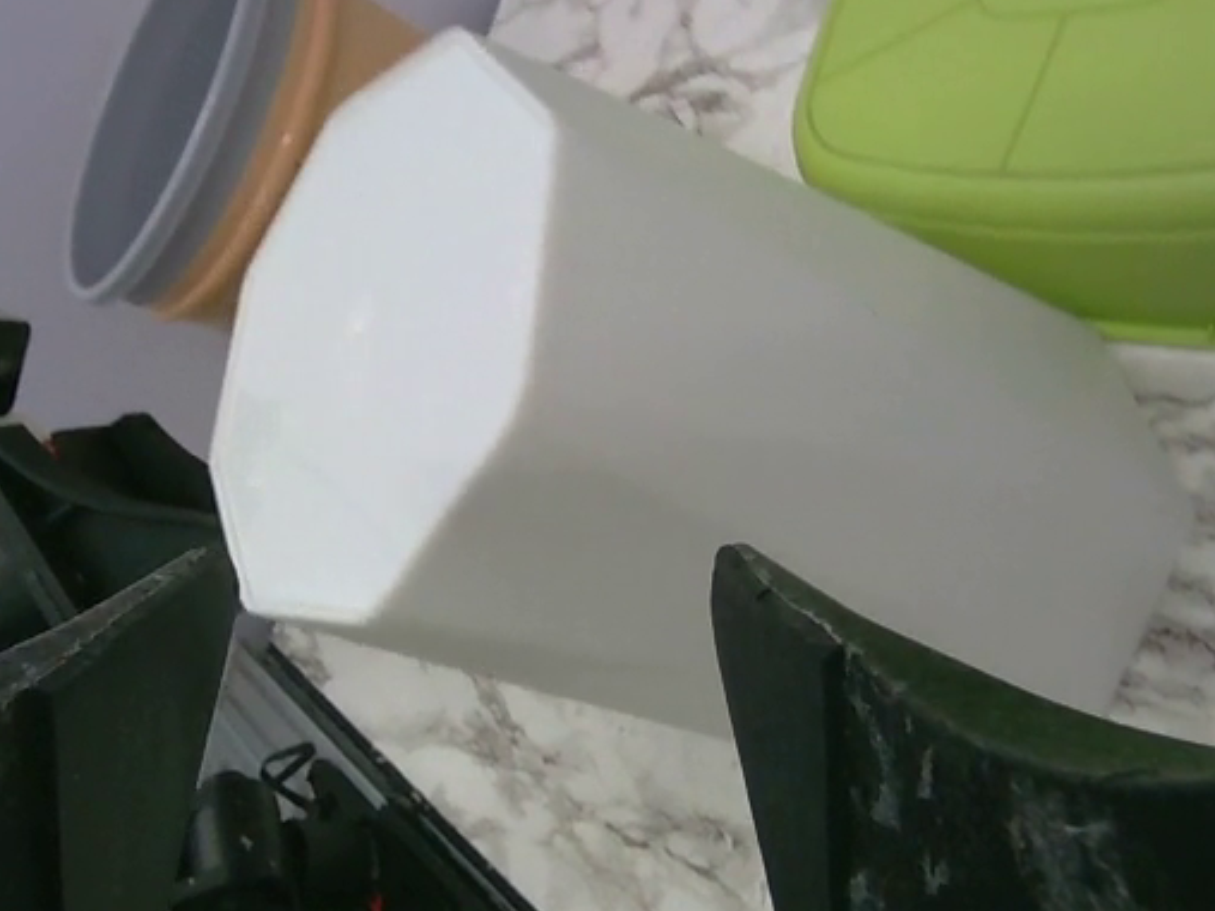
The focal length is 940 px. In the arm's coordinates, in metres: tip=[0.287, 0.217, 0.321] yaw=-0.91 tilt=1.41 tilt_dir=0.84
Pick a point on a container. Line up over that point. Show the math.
Container: at (688, 461)
Spot straight below the gripper: (1130, 748)
Offset right in the picture ≈ -0.005 m
Offset up in the picture ≈ 0.042 m
Picture right, in the arm's axes = (cos(yaw), sin(yaw)) = (cos(-0.91), sin(-0.91)) = (0.614, -0.790)
Picture up, in the arm's axes = (-sin(yaw), cos(yaw)) = (0.790, 0.614)
Move = offset right * picture right + offset up * picture up = -0.005 * (0.614, -0.790) + 0.042 * (0.790, 0.614) = (0.030, 0.030) m
Target = tip + move = (0.287, 0.217) + (0.030, 0.030) = (0.317, 0.247) m
Distance to move = sqrt(0.030^2 + 0.030^2) = 0.042 m
Lined up before the move (within 0.02 m)? 0.042 >= 0.02, so no
